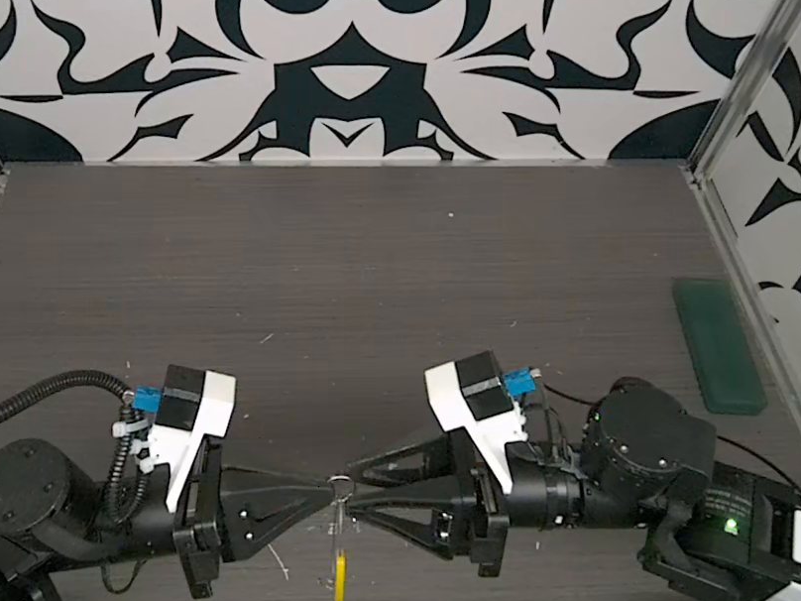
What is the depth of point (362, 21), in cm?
107.4
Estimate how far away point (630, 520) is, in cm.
49.9
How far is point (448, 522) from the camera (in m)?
0.501
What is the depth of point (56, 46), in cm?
109.1
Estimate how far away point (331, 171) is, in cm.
125.5
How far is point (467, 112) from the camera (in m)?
1.206
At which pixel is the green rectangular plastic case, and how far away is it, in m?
(717, 327), 1.031 m
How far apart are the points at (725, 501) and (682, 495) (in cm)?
5.3
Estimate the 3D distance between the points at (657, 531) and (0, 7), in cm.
99.7
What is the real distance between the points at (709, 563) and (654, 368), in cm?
57.8
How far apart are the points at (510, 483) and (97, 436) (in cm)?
26.9
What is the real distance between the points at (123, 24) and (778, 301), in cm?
102.8
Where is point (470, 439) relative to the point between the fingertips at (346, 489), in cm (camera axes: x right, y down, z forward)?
7.5, -4.9, -5.5
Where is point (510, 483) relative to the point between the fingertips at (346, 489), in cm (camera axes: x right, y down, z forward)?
10.4, -1.6, -3.8
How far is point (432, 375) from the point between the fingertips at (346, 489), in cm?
11.2
